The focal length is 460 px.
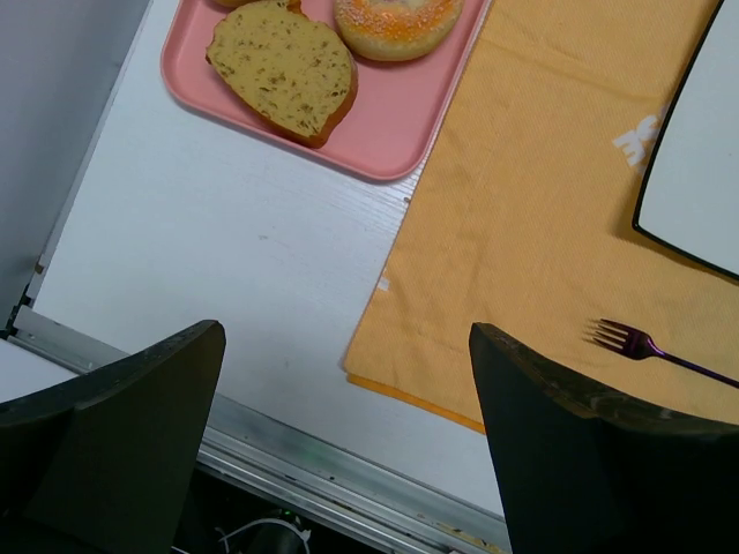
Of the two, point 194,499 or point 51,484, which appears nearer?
point 51,484

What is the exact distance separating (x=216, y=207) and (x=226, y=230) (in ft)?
0.067

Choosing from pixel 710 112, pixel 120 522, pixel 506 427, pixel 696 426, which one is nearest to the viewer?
pixel 696 426

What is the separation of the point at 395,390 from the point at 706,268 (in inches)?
10.39

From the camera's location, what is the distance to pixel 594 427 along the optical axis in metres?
0.071

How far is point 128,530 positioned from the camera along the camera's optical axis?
0.092 m

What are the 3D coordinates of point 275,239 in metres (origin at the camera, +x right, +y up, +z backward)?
(-0.069, 0.034, -0.366)

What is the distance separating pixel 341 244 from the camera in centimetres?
36.5

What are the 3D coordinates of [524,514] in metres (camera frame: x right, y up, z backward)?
(0.037, -0.053, -0.102)

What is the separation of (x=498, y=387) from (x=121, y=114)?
0.373m

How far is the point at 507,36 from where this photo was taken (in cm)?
35.0

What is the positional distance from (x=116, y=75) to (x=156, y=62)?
3.7 cm

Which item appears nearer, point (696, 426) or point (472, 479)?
point (696, 426)

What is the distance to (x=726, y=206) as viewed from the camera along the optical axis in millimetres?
342

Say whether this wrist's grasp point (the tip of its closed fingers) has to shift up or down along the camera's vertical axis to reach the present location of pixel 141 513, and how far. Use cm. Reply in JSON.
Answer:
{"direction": "down", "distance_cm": 3.4}

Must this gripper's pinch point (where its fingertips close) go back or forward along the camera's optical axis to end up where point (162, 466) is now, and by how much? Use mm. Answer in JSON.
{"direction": "back", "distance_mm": 43}

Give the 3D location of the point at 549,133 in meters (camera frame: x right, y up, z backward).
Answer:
(0.147, 0.116, -0.352)

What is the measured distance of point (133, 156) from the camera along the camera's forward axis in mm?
366

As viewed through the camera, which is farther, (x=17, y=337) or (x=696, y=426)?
(x=17, y=337)

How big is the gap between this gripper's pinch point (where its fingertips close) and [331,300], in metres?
0.218

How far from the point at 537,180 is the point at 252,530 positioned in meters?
0.354

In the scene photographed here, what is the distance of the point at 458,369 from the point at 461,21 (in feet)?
0.901

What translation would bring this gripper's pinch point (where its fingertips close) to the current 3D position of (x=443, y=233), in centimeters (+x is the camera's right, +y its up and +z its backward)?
(7.1, 5.4, -20.9)

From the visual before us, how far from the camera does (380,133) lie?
14.07 inches

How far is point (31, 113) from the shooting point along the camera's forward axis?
0.343 m

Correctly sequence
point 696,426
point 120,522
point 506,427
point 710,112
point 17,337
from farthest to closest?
1. point 17,337
2. point 710,112
3. point 506,427
4. point 120,522
5. point 696,426

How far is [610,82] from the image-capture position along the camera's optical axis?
349 millimetres
